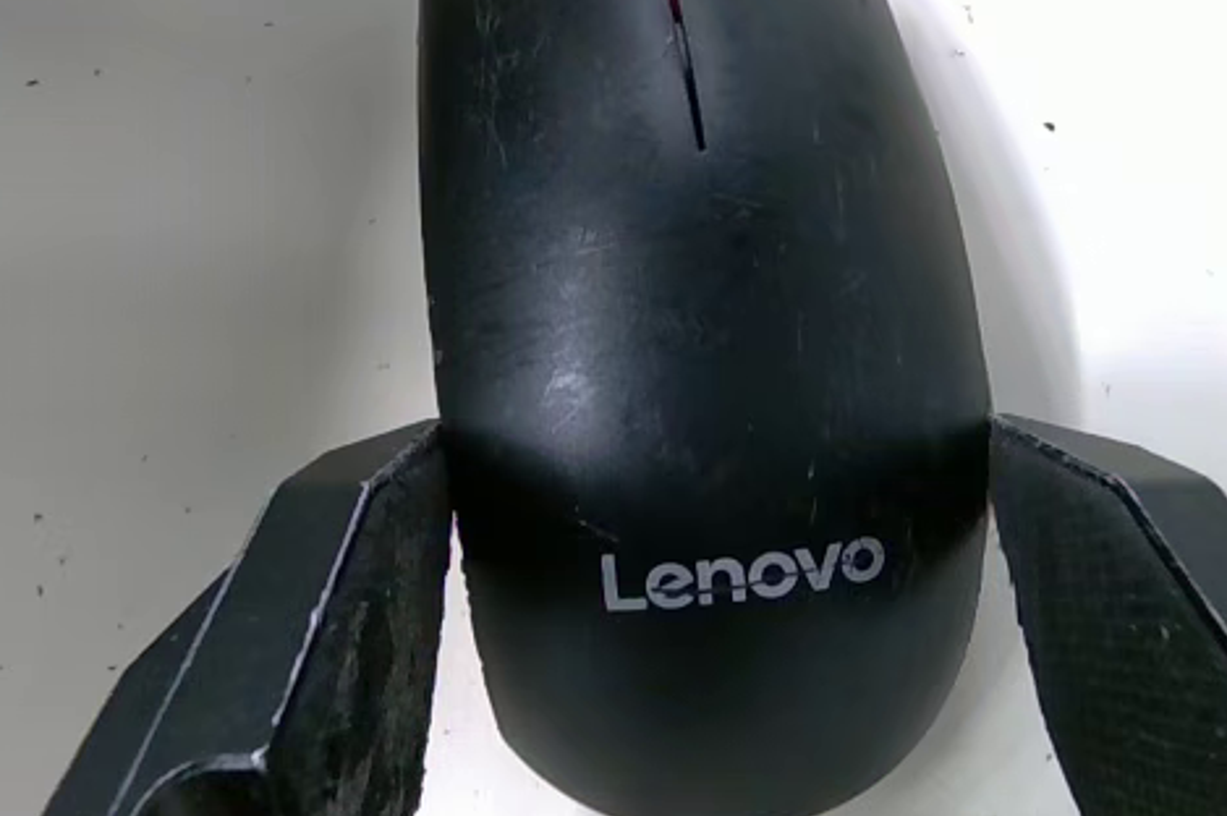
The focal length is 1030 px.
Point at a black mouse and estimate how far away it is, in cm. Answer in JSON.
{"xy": [710, 367], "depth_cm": 8.9}
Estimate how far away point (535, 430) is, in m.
0.089
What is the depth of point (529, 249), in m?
0.096
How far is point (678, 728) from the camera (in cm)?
8.8
